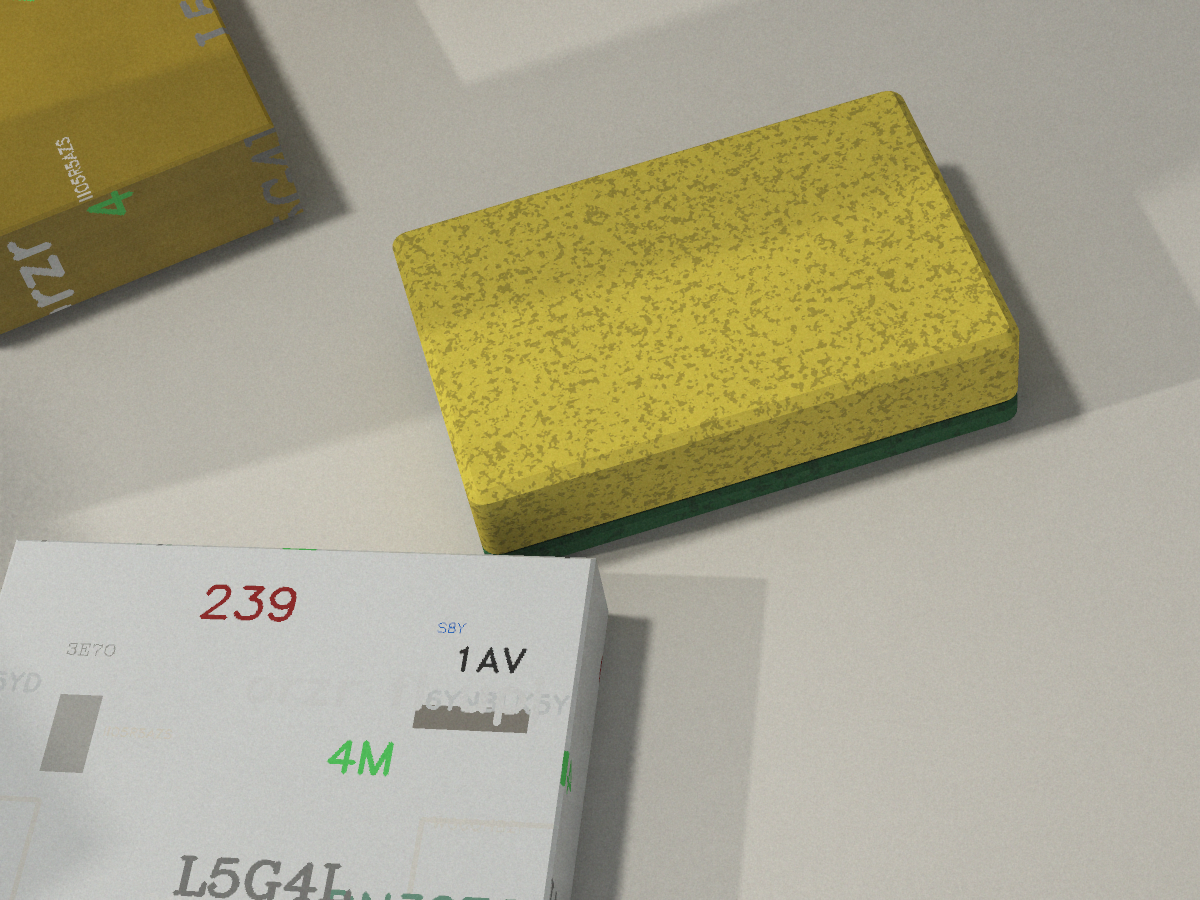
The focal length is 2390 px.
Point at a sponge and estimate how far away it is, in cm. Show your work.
Pixel: (707, 328)
Edges: (440, 407), (976, 246)
Size in the image = √((976 - 440)² + (407 - 246)²) = 560 px
Actual size ≈ 10.9 cm
Depth = focal length · actual size / size in the image = 2390 · 10.9 / 560 = 46.5 cm
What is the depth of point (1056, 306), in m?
0.488
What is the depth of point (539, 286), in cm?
47.3
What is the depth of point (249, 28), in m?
0.565
